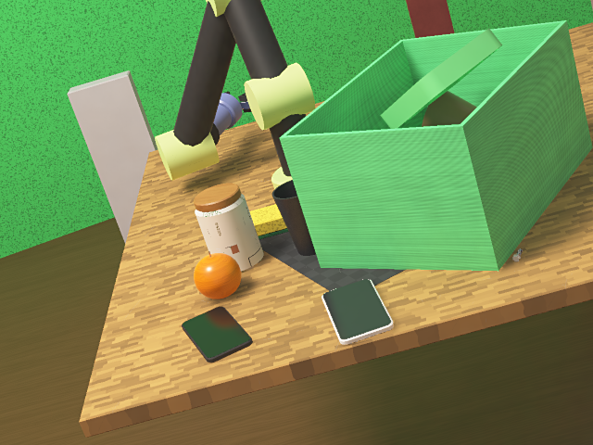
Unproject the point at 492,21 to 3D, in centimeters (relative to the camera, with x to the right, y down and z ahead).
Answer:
(79.3, -81.2, 463.9)

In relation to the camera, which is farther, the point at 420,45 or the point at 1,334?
the point at 1,334

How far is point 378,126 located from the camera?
6.214 ft

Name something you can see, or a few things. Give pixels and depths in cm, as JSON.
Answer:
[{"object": "phone", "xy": [216, 334], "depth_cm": 164.8}]

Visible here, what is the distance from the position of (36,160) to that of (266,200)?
2.522m

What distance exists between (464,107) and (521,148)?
226mm

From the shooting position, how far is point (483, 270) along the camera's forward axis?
5.261 ft

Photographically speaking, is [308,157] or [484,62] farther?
[484,62]

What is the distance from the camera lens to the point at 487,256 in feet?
5.209

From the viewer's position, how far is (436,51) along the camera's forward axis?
193.5cm

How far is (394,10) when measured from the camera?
4533mm

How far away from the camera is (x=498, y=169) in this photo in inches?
62.63

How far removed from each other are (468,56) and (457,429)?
116.2 cm

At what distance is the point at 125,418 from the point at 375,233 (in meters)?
0.445

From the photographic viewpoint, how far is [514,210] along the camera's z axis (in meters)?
1.634

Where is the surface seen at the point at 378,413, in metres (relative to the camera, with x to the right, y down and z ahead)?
(0.198, 0.461, 2.760)

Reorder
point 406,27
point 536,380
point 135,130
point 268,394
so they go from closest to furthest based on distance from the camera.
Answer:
point 536,380
point 268,394
point 135,130
point 406,27

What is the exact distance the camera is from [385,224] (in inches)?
65.19
